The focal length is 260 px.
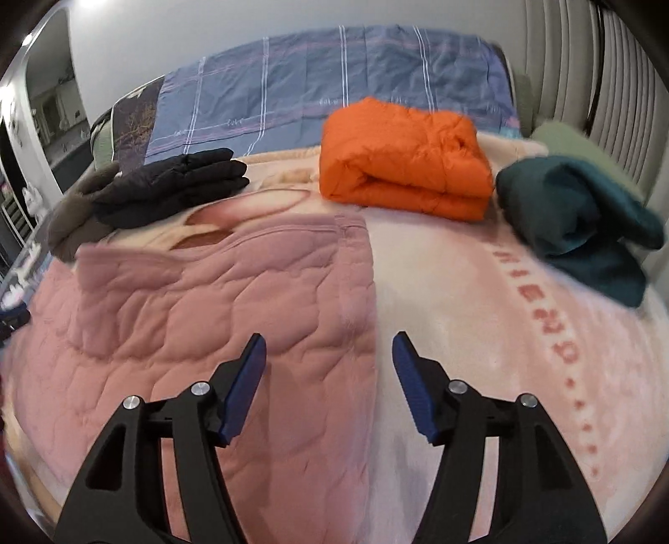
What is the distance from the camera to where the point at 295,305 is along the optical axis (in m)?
0.15

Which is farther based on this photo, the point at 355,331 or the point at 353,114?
the point at 353,114

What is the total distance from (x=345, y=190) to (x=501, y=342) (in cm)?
23.8

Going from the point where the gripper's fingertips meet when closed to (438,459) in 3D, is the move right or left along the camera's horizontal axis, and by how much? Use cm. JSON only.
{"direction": "right", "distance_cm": 6.7}

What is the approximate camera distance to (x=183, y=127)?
816 mm

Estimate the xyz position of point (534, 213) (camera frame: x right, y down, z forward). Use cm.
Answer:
(22.3, -6.7, 21.8)

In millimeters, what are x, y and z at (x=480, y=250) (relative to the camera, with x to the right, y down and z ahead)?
(158, -25, 244)

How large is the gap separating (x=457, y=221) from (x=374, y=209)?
0.354 ft

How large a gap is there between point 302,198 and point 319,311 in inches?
9.55

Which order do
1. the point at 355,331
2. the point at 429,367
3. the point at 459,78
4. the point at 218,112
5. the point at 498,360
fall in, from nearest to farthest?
1. the point at 429,367
2. the point at 355,331
3. the point at 498,360
4. the point at 459,78
5. the point at 218,112

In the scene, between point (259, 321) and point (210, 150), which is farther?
point (210, 150)

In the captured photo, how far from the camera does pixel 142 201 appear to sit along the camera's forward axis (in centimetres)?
34.7

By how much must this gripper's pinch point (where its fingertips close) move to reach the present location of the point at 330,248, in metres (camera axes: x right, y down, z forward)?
(-0.002, -0.054, 0.044)

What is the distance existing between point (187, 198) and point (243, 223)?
15.8cm

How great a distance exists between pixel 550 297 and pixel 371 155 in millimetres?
244

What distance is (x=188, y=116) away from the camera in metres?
0.81

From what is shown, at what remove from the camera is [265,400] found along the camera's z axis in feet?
0.38

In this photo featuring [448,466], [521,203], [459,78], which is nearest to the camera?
[448,466]

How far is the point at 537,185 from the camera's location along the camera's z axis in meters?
0.21

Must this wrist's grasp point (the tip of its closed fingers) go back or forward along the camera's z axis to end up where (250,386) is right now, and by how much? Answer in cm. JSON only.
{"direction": "back", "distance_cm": 3.7}

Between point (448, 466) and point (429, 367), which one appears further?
point (429, 367)

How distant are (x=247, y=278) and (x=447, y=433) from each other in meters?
0.14

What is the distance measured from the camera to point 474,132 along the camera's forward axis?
0.34 m

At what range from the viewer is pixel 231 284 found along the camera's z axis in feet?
0.54

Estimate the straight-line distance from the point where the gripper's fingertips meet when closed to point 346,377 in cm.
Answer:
1.7

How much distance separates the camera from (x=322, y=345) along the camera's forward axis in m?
0.13

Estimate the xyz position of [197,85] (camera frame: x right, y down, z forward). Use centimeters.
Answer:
(-58.1, -81.3, 78.1)
